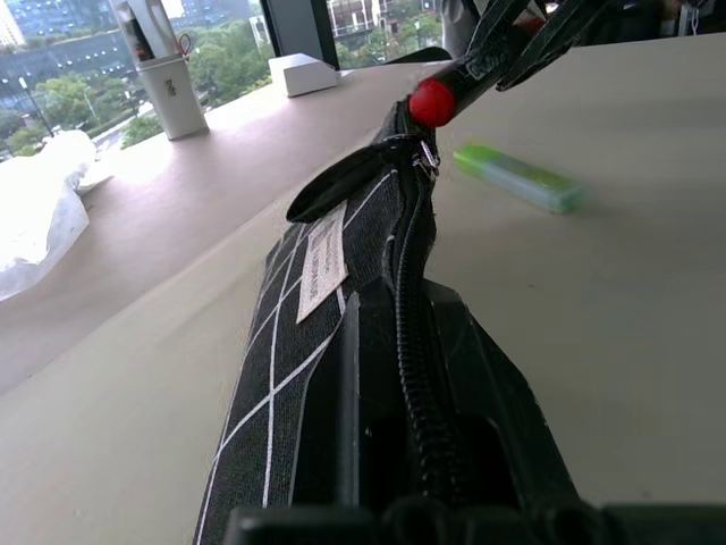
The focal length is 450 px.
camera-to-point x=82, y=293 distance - 302 mm.
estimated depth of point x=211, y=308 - 254 mm.
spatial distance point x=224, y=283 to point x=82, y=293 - 110 mm.
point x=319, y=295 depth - 137 mm.
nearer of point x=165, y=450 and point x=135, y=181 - Point x=165, y=450.
